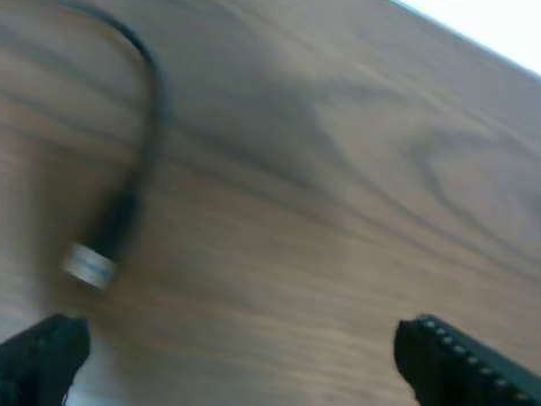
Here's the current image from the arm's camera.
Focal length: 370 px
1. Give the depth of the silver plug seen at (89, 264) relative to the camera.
Roughly 15.3 centimetres.
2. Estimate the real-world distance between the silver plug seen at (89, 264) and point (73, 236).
Roughly 1.3 centimetres.
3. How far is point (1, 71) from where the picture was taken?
Roughly 14.9 centimetres.
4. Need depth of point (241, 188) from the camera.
Roughly 18.5 centimetres.
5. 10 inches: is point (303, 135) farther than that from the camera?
No.
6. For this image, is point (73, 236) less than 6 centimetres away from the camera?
No.
